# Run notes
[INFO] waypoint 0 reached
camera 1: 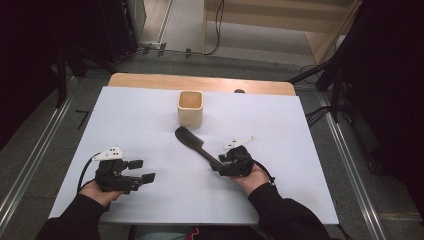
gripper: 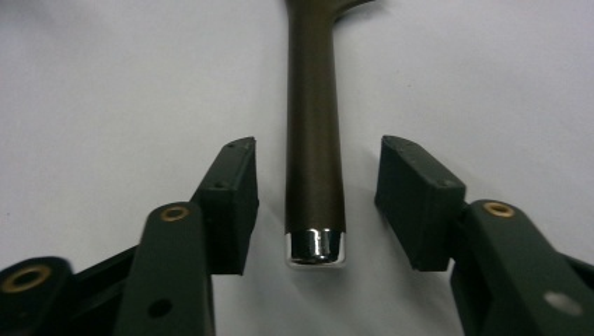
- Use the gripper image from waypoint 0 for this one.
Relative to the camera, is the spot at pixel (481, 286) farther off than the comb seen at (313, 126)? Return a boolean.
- False
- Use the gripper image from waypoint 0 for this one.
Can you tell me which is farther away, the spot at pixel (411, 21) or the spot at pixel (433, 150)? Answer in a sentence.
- The spot at pixel (411, 21) sits farther back.
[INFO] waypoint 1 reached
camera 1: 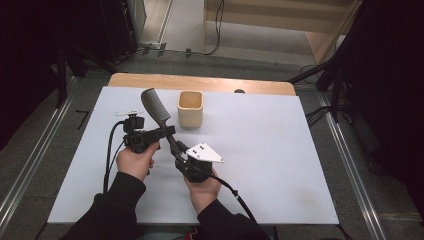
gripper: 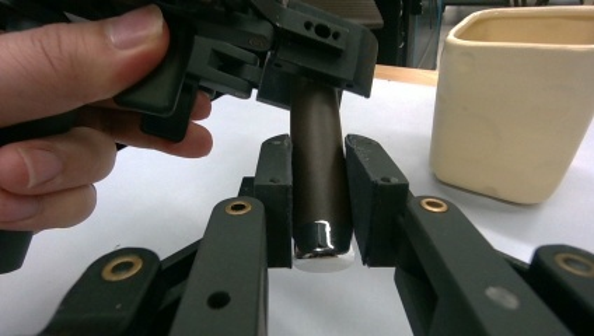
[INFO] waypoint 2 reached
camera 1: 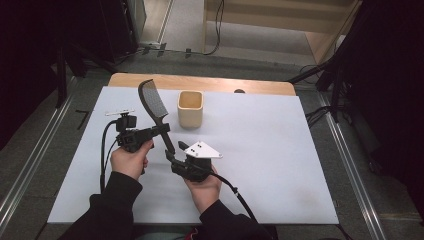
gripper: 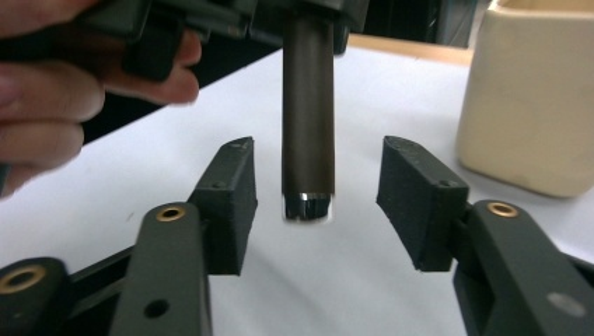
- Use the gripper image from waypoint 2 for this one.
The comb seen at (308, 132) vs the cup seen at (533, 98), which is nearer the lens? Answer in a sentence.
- The nearer one is the comb.
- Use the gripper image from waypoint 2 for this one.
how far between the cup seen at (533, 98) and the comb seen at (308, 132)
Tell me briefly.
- About 14 cm apart.
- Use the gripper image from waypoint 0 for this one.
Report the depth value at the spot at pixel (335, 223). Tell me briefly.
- 9 cm from the camera.
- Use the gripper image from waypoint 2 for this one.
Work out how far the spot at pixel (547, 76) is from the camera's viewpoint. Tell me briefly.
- Approximately 15 cm.
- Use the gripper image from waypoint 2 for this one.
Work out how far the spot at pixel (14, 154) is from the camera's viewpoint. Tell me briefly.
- Approximately 12 cm.
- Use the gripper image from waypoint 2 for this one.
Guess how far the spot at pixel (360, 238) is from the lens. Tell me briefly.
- Roughly 19 cm.
